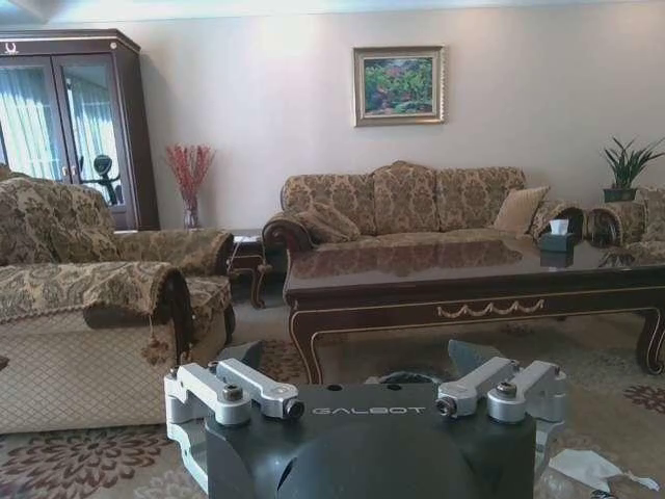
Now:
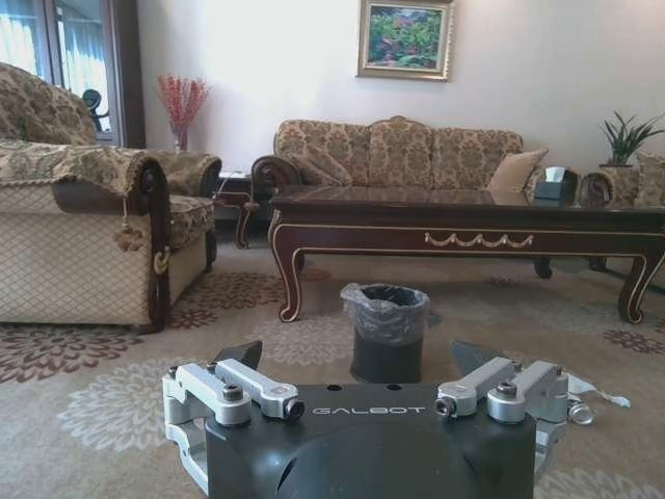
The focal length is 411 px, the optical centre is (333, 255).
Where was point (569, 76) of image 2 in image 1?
[564, 106]
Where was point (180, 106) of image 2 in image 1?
[188, 172]
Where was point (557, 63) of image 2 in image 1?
[551, 96]
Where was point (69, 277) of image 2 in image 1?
[101, 384]
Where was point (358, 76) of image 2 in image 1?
[357, 126]
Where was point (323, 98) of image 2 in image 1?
[325, 150]
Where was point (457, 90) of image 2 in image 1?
[455, 130]
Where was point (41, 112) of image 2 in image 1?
[63, 218]
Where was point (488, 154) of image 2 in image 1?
[492, 191]
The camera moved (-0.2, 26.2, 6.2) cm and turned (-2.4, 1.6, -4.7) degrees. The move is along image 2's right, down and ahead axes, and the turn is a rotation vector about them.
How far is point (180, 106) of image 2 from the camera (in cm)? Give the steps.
Match in image 1: (188, 172)
Lens distortion: small
Corrected for the turn = (188, 172) rotated by (2.4, -1.6, 4.7) degrees = (182, 141)
Disparity in y = 141 - 106 = 35 px
Pixels from centre = 141 - 255 = -114 px
Depth = (focal length * move down - pixels from centre * move ahead) / disparity = (411 * 26.2 - (-114) * 6.2) / 35 = (10768.2 - (-706.8)) / 35 = 11475 / 35 = 327.9 cm
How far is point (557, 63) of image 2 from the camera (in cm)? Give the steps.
Match in image 1: (551, 96)
Lens distortion: small
Corrected for the turn = (551, 96) rotated by (2.4, -1.6, 4.7) degrees = (553, 97)
Disparity in y = 97 - 63 = 34 px
Pixels from centre = 97 - 255 = -158 px
Depth = (focal length * move down - pixels from centre * move ahead) / disparity = (411 * 26.2 - (-158) * 6.2) / 34 = (10768.2 - (-979.6)) / 34 = 11747.8 / 34 = 345.5 cm
